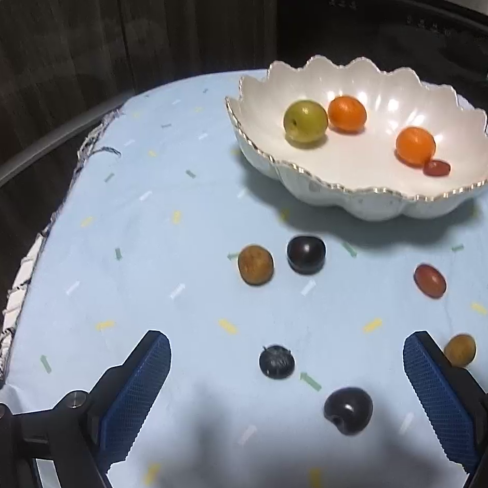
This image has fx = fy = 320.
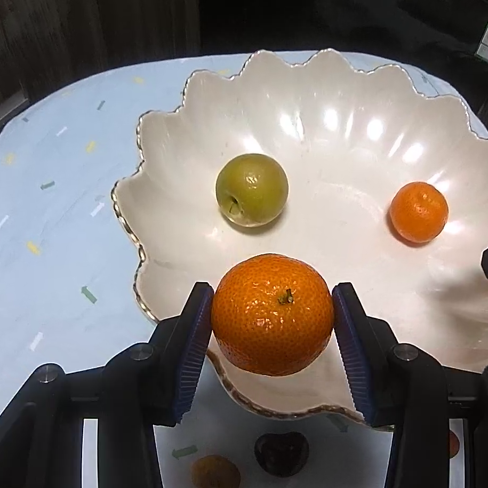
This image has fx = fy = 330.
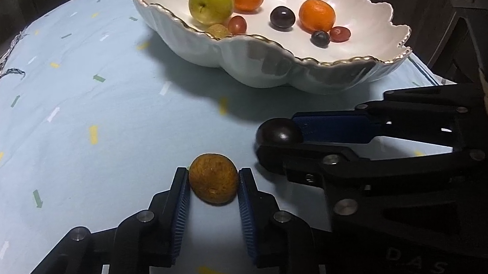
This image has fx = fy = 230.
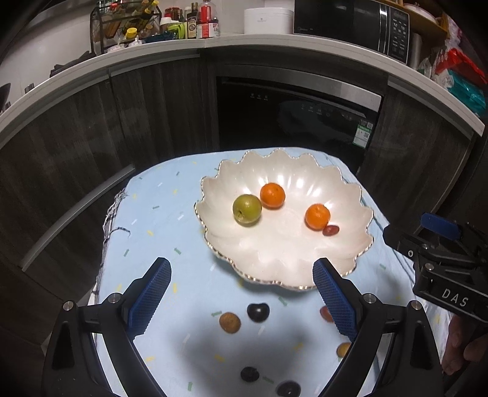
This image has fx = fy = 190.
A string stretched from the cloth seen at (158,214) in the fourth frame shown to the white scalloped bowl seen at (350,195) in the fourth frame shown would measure 0.361 m.
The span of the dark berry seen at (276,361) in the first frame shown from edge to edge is 0.022 m.
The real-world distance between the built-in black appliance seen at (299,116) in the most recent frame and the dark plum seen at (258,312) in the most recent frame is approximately 0.557 m.
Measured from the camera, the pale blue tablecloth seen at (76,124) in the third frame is 0.146 m away.
